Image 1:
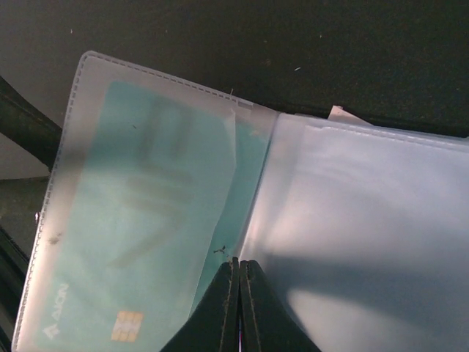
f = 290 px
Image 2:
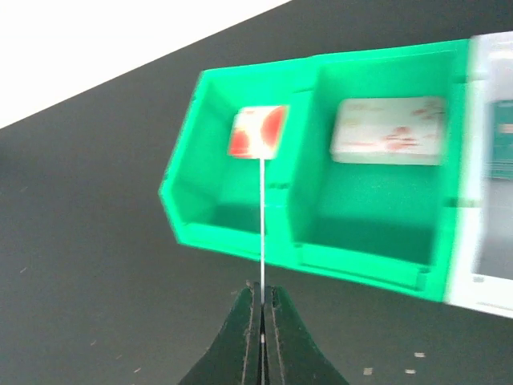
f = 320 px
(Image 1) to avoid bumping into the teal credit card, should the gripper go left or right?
Right

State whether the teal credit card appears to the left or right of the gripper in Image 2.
Right

